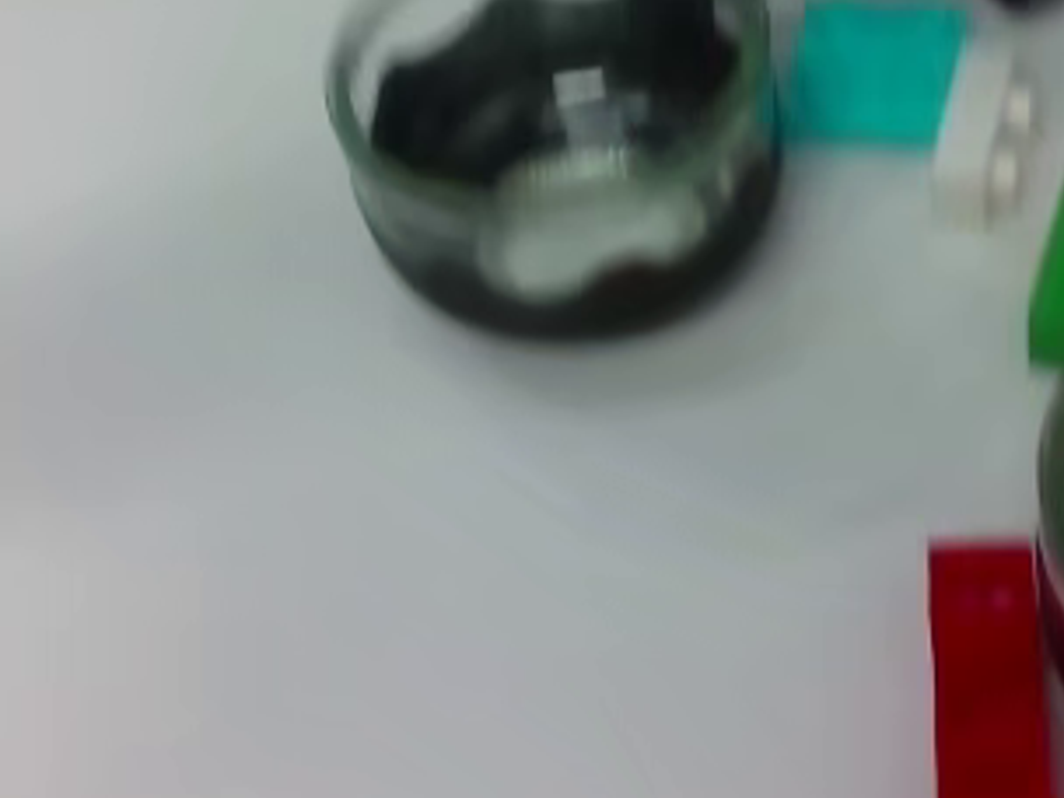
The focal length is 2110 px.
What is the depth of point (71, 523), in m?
0.366
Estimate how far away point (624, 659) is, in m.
0.329
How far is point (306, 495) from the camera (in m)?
0.361
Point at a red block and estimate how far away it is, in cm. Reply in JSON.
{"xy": [988, 694], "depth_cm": 30.5}
